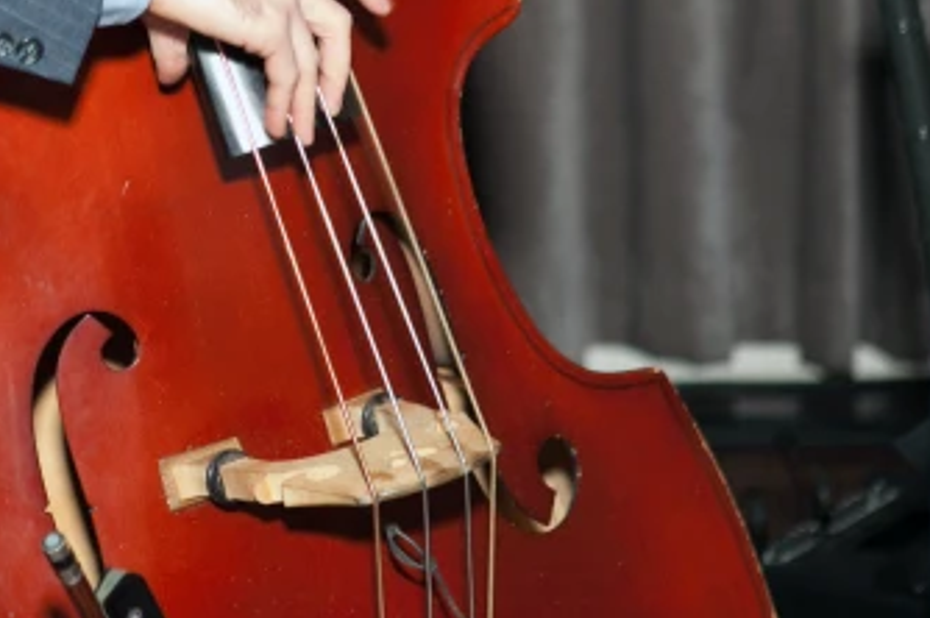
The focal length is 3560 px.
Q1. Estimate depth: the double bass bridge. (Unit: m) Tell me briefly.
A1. Its depth is about 1.76 m.

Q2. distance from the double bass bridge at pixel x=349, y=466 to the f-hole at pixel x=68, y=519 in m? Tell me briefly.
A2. Looks like 0.15 m.

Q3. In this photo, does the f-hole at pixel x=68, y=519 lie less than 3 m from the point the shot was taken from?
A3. yes

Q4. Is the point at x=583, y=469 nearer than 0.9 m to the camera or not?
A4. no

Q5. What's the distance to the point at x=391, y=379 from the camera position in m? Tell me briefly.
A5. 1.81 m.

